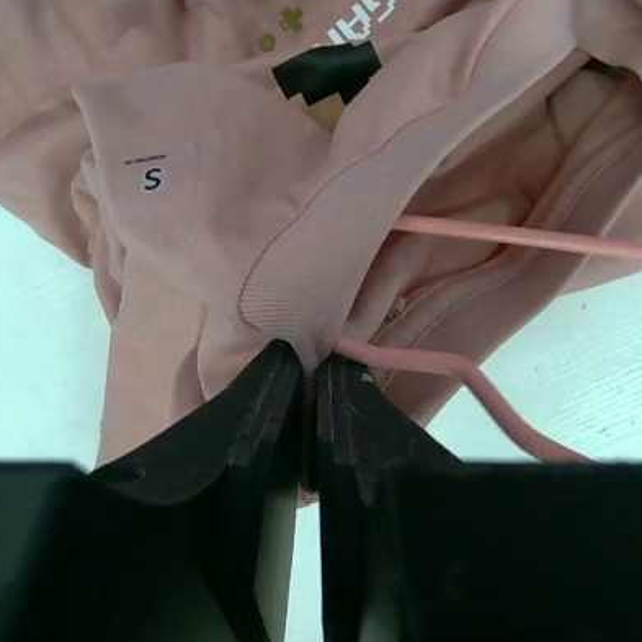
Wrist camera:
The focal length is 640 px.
Determine if the end effector, advanced 4cm along its pointing direction, would still be short of the shirt at (472, 61). Return JSON.
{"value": true}
I'm aiming for the shirt at (472, 61): left or right from here? Return JSON.
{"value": "right"}
